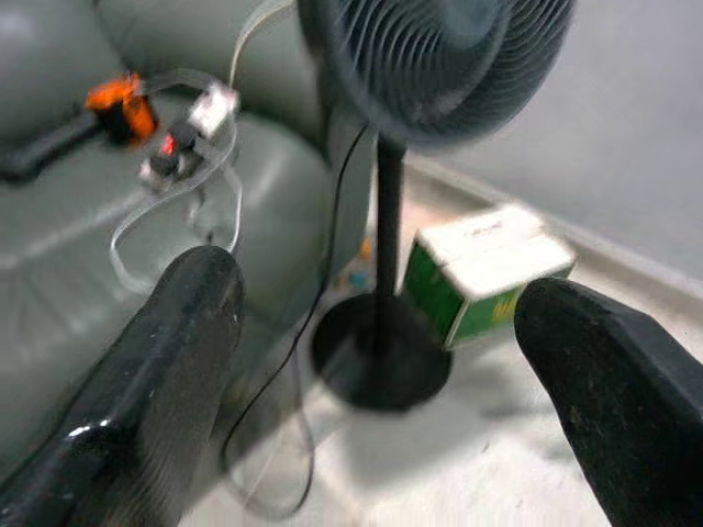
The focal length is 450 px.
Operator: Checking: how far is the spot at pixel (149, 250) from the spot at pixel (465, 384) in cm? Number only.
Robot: 63.9
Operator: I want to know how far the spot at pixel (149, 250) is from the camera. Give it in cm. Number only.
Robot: 57.1
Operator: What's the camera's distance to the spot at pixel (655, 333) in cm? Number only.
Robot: 7.0
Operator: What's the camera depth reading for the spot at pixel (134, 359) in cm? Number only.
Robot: 6.1
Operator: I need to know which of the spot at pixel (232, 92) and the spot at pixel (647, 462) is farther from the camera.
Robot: spot at pixel (232, 92)
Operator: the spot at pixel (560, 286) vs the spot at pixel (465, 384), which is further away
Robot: spot at pixel (465, 384)
